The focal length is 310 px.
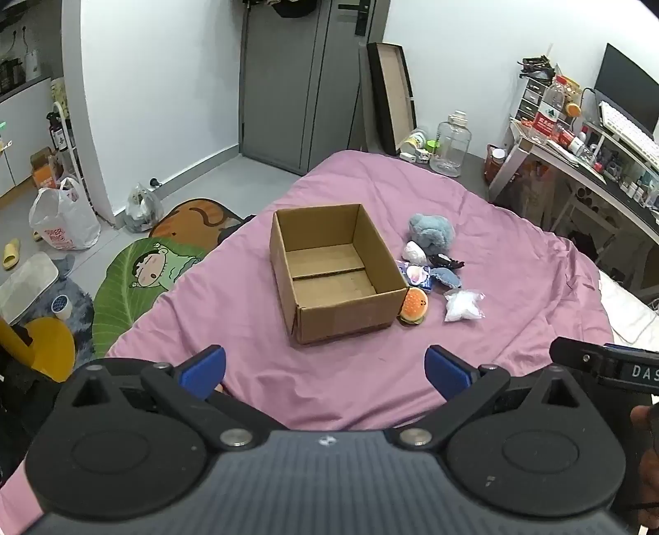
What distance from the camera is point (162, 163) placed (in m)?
1.246

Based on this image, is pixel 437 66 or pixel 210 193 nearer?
pixel 437 66

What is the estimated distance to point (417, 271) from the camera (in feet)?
1.696

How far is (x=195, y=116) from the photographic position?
127.8 cm

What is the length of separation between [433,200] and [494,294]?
30.9 centimetres

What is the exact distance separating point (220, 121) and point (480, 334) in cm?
160.9

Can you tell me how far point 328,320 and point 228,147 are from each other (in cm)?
158.3

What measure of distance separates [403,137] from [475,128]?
13.46 inches

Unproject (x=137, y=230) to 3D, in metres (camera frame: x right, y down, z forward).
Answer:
(-0.817, -0.193, 1.141)

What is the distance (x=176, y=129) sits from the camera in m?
1.211

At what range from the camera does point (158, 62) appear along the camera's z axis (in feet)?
2.989

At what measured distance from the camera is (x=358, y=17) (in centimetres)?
95.2

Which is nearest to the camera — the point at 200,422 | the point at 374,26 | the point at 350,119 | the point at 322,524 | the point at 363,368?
the point at 322,524

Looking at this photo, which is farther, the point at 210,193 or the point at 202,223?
the point at 210,193

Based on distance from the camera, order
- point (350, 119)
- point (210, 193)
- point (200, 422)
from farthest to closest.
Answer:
point (210, 193) → point (350, 119) → point (200, 422)

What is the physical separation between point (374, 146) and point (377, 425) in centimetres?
85.8

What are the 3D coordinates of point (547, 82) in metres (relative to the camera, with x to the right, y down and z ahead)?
(0.783, -0.682, 0.706)

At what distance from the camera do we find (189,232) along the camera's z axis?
118.7cm

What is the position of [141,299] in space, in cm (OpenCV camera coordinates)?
(-64.4, 8.7, 92.6)

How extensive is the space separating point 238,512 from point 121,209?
1446 millimetres

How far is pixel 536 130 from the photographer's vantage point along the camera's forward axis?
0.623 m

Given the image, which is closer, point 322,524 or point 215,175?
point 322,524

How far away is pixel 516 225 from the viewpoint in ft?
2.253
